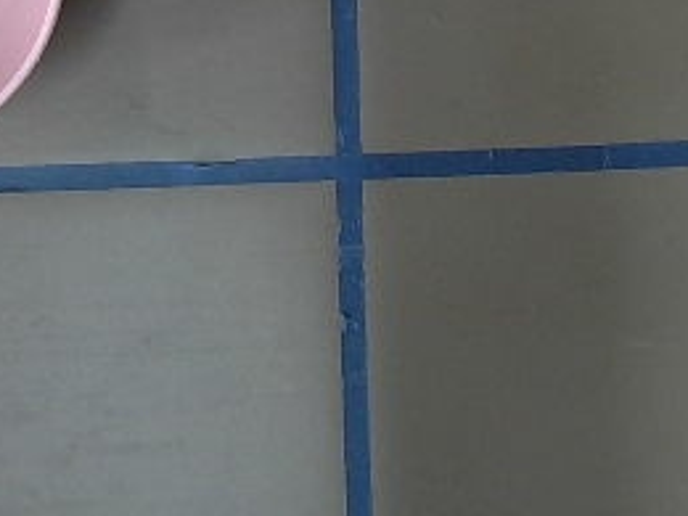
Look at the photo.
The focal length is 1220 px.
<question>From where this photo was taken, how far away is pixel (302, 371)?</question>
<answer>48.1 cm</answer>
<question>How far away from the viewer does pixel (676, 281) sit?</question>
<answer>47.3 cm</answer>
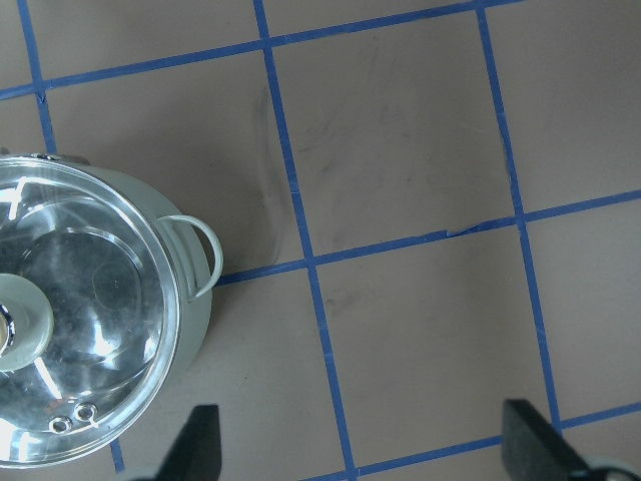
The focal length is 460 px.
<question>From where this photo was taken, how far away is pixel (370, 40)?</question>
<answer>50.0 cm</answer>
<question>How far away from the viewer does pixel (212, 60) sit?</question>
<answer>49.2 cm</answer>
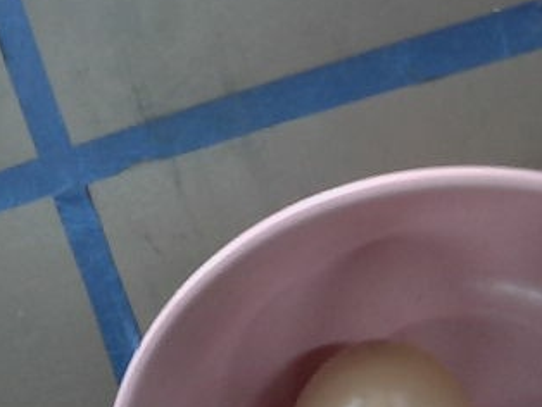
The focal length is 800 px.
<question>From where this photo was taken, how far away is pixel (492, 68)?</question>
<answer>17.1 cm</answer>
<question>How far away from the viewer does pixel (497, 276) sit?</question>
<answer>16.5 cm</answer>
